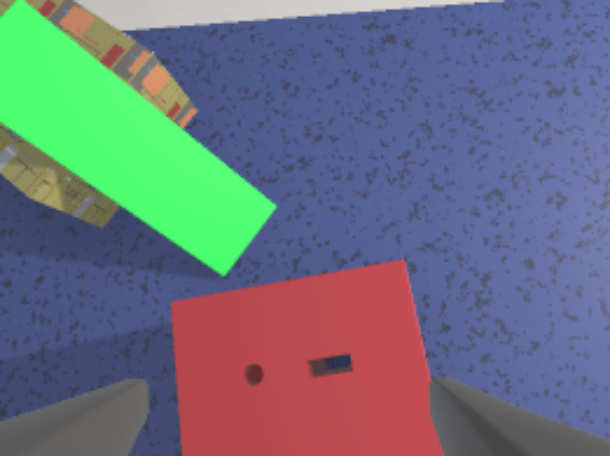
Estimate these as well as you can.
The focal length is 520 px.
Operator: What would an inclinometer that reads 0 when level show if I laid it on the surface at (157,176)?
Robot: ~41°
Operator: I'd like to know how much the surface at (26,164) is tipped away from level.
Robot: ~0°
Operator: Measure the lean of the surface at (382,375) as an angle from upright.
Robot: ~90°
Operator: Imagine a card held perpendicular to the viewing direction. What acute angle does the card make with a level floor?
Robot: ~15°
